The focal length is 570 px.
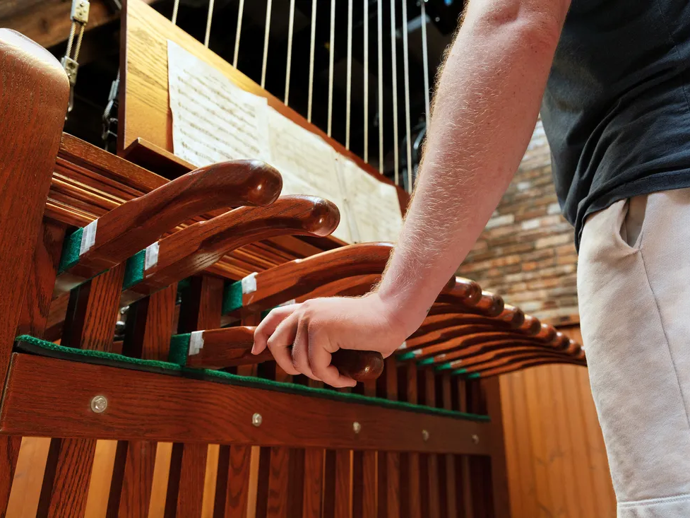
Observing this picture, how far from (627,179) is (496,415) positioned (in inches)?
62.5

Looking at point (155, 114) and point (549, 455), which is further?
point (549, 455)

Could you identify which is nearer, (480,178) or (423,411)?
(480,178)

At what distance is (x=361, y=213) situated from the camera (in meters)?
1.88

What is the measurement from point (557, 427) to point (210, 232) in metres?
1.78

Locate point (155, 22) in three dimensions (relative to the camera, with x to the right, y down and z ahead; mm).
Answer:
(-491, -611, 1478)

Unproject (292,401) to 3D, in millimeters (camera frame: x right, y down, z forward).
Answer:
(-113, 302, 1214)

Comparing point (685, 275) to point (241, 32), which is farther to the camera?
point (241, 32)

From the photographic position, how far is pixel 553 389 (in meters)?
2.20

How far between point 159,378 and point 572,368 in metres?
1.71

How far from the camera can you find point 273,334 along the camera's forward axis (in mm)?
697

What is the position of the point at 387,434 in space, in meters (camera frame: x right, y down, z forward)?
(0.11, 0.46, 1.49)

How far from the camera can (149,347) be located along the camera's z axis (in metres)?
1.00

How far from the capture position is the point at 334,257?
0.95 metres

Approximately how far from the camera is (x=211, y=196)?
72 centimetres

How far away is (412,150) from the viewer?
3.36m

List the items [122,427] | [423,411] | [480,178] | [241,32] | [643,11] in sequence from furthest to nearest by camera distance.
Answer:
1. [241,32]
2. [423,411]
3. [122,427]
4. [643,11]
5. [480,178]

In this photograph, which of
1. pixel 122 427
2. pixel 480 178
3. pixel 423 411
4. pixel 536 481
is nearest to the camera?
pixel 480 178

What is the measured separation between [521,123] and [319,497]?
39.1 inches

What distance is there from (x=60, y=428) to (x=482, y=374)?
4.91 feet

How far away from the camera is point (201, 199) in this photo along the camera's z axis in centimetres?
73

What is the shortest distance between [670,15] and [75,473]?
102cm

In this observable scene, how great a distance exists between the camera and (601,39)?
77 cm
